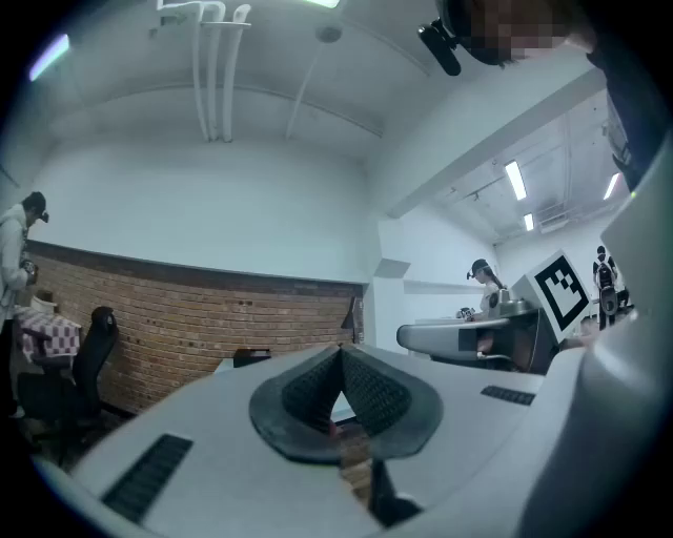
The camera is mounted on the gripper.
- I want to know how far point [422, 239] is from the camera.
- 2.09 m
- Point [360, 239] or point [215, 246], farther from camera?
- Point [360, 239]
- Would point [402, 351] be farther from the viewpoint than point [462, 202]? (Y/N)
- N
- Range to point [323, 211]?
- 1.52 m
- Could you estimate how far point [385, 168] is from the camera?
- 1.60 m
